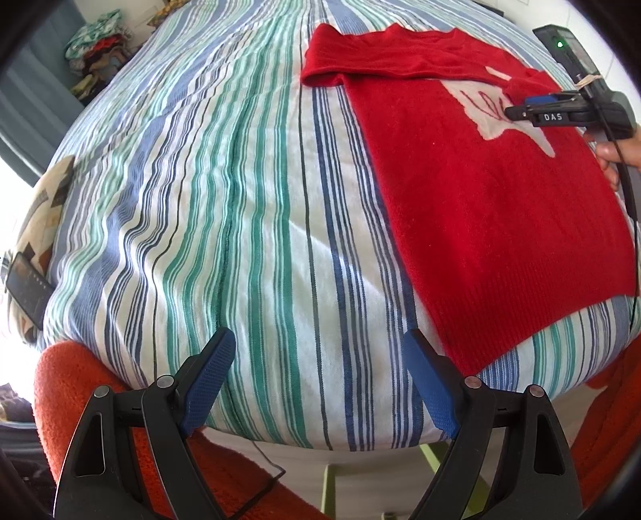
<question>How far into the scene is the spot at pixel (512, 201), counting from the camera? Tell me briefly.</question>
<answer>14 cm, roughly.</answer>
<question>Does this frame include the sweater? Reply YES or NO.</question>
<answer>YES</answer>
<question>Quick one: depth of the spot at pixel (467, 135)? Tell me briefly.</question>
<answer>Maybe 17 cm.</answer>
